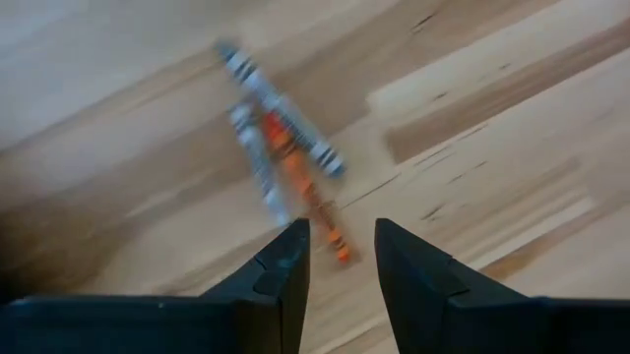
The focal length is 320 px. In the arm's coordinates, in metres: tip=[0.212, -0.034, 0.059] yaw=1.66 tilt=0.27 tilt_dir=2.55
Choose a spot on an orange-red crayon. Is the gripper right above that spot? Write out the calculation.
Orange-red crayon: pixel (285, 150)
Going straight down, the gripper lands at: (313, 196)
Error right in the image ≈ -0.015 m
Error up in the image ≈ 0.025 m
Image right, in the arm's axes = (cos(yaw), sin(yaw)) = (cos(1.66), sin(1.66)) = (-0.089, 0.996)
Image up, in the arm's axes = (-sin(yaw), cos(yaw)) = (-0.996, -0.089)
Move = error right · image right + error up · image up = -0.015 · (-0.089, 0.996) + 0.025 · (-0.996, -0.089) = (-0.024, -0.017) m
Goal = tip + move = (0.212, -0.034) + (-0.024, -0.017) = (0.188, -0.051) m
Length of the move = √((-0.024)² + (-0.017)²) = 0.029 m
Lined up (within 0.02 m)? 0.029 ≥ 0.02, so no
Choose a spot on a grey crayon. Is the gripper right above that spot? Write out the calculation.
Grey crayon: pixel (243, 69)
Going straight down, the gripper lands at: (313, 196)
Error right in the image ≈ -0.036 m
Error up in the image ≈ 0.067 m
Image right, in the arm's axes = (cos(yaw), sin(yaw)) = (cos(1.66), sin(1.66)) = (-0.089, 0.996)
Image up, in the arm's axes = (-sin(yaw), cos(yaw)) = (-0.996, -0.089)
Move = error right · image right + error up · image up = -0.036 · (-0.089, 0.996) + 0.067 · (-0.996, -0.089) = (-0.064, -0.042) m
Goal = tip + move = (0.212, -0.034) + (-0.064, -0.042) = (0.148, -0.076) m
Length of the move = √((-0.064)² + (-0.042)²) = 0.077 m
Lined up (within 0.02 m)? 0.077 ≥ 0.02, so no
